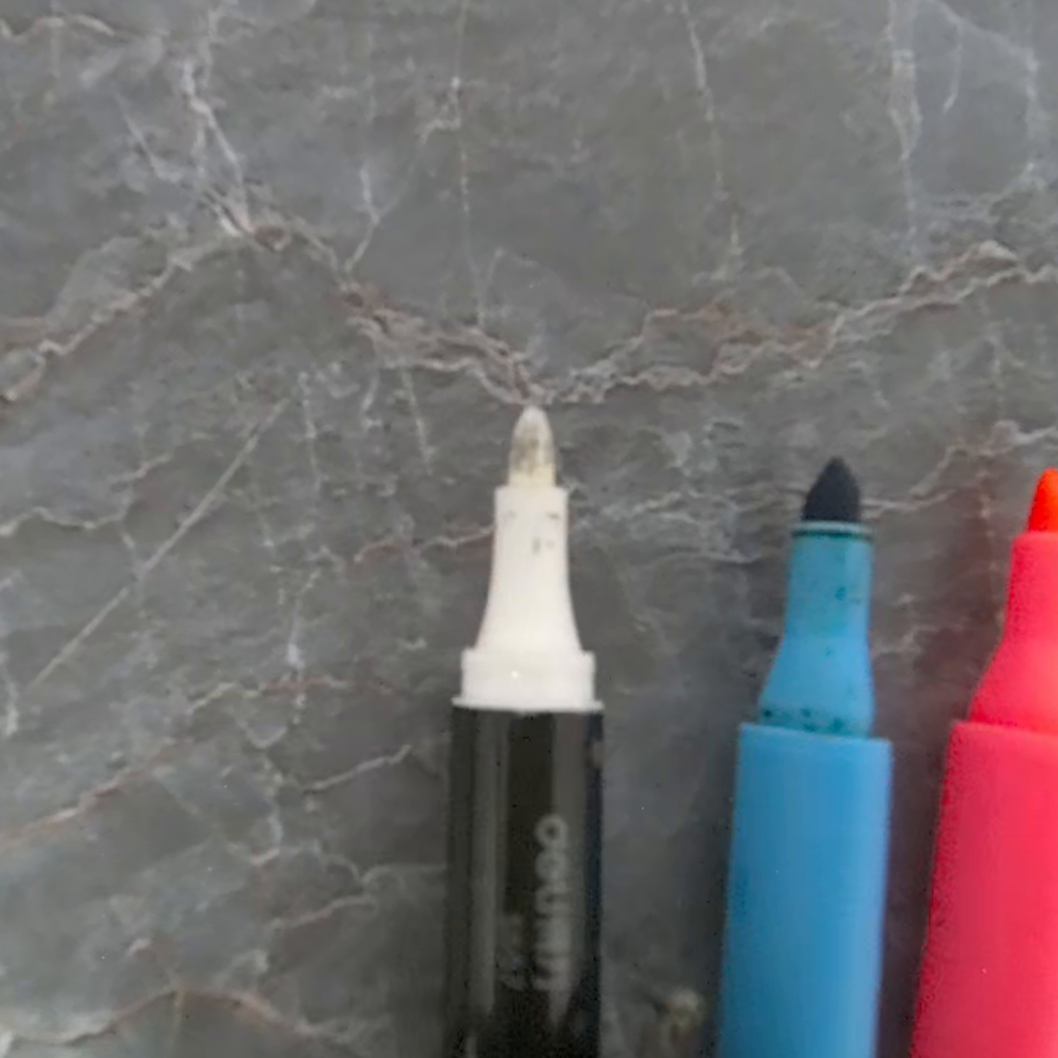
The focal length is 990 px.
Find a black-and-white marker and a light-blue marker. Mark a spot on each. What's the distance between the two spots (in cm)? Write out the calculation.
Black-and-white marker: pixel (526, 901), depth: about 8.8 cm
Light-blue marker: pixel (809, 901), depth: about 9.1 cm
Gap in the image plane: about 2.6 cm
Depth gap = 9.1 - 8.8 = 0.3 cm
Distance = sqrt(gap in the image plane^2 + depth gap^2) = sqrt(2.6^2 + 0.3^2) = 2.6 cm
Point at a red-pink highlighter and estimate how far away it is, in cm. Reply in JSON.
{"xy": [1017, 931], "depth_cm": 9.4}
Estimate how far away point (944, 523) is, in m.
0.110
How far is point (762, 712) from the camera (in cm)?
9.9
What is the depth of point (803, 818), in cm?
9.2
